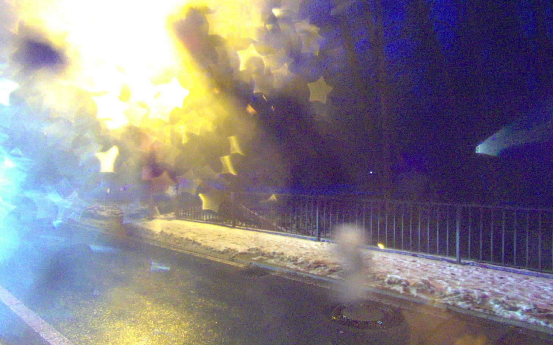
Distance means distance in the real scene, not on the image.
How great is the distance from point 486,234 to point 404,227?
541 cm

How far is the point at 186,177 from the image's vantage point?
7292cm

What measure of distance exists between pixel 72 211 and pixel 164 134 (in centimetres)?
541

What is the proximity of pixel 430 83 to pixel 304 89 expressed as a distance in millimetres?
7736

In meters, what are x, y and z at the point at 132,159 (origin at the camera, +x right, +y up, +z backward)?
(-19.37, 1.72, -49.89)

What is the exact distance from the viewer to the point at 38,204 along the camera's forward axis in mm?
17743

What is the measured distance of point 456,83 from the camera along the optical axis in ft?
69.8

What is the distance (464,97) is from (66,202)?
2185 centimetres

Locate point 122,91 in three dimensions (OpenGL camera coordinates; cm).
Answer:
(-717, 368, -1712)

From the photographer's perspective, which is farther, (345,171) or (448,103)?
(345,171)

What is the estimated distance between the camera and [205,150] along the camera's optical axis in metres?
76.1

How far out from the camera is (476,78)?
20780 millimetres

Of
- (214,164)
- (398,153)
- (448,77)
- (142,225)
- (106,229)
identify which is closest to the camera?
(106,229)

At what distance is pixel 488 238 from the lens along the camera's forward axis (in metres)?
17.5

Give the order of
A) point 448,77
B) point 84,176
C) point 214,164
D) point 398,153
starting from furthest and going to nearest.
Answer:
point 214,164 → point 84,176 → point 448,77 → point 398,153

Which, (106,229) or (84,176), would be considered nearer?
(106,229)

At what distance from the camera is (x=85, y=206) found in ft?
49.1

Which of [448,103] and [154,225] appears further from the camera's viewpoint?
[448,103]

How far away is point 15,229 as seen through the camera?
32.6 feet

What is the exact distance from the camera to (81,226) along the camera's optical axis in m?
10.6

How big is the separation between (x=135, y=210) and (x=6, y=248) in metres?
6.82

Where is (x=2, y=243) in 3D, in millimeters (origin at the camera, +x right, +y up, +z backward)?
(-5813, -1465, -7961)

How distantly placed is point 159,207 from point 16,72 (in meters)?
35.7
